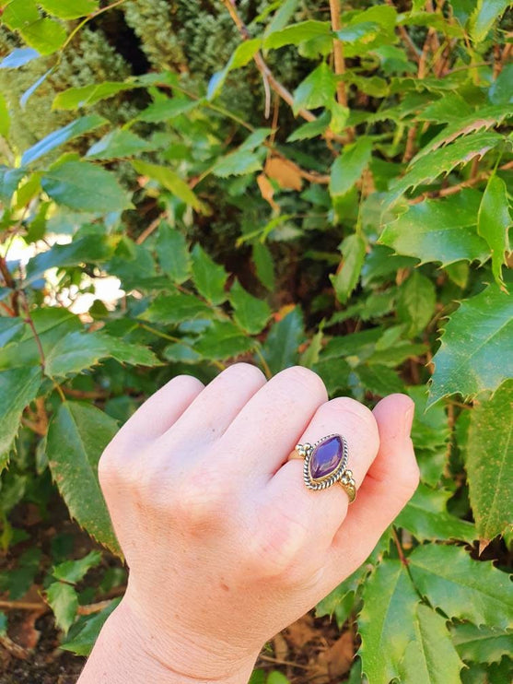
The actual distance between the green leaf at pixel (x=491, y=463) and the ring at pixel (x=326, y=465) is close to 3.2 in.
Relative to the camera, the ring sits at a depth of 10.1 in.
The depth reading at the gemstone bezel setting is 10.1 in.
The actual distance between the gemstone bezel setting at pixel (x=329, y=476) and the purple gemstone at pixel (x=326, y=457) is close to 0.2 in.
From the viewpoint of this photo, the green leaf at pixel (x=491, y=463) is 12.3 in away.
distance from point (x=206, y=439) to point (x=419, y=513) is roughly 4.7 in
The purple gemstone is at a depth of 10.1 in.
